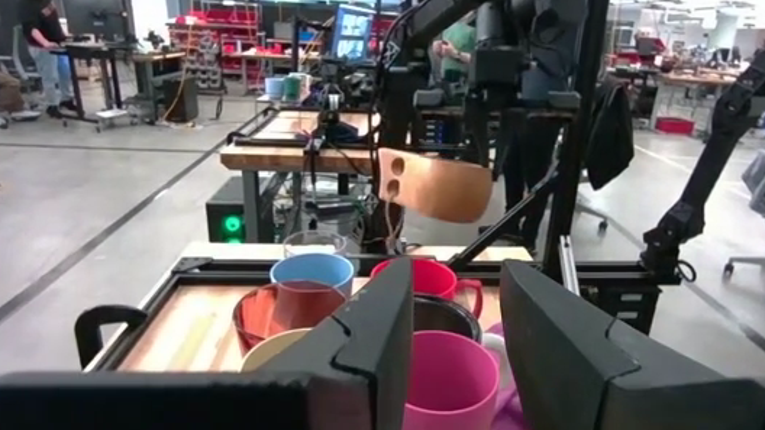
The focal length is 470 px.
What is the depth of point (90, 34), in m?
5.106
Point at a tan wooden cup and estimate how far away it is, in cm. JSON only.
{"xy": [441, 186], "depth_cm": 51.3}
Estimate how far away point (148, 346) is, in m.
0.697
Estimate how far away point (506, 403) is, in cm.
61.0
